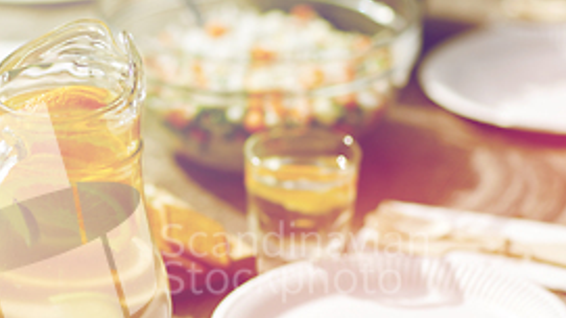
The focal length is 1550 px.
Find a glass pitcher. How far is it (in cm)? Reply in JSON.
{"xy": [59, 229], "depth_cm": 89.8}
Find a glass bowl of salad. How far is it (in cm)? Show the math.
Position in the image: (266, 55)
Edges: (145, 63), (420, 42)
Span in pixels = √((420 - 145)² + (63 - 42)²) = 276 px
Actual span ≈ 22.4 cm
Distance = focal length × actual span / span in pixels = 1550 × 22.4 / 276 = 125.8 cm
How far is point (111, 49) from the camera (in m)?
0.93
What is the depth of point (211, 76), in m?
1.23
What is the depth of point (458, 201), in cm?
122.3
